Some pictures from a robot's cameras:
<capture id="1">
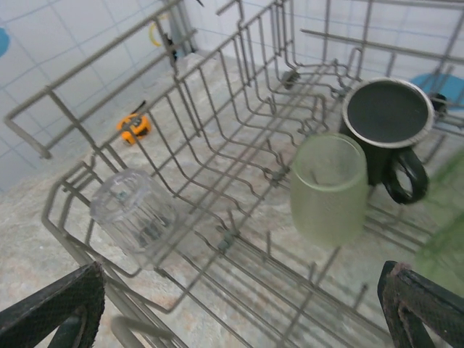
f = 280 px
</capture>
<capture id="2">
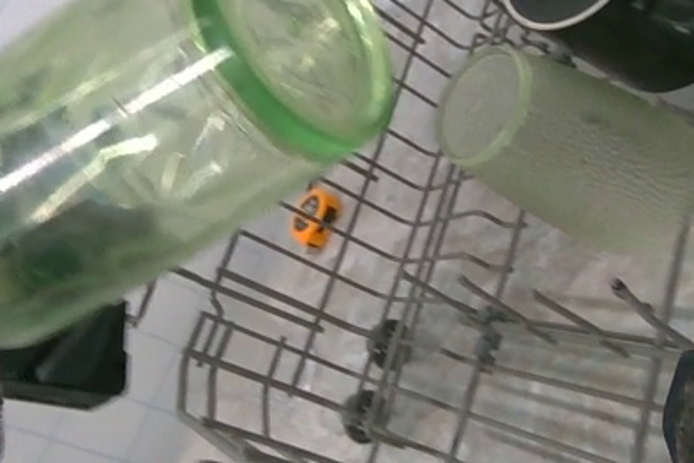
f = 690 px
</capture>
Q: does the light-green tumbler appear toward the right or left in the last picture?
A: Left
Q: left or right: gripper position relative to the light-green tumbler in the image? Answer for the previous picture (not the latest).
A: Left
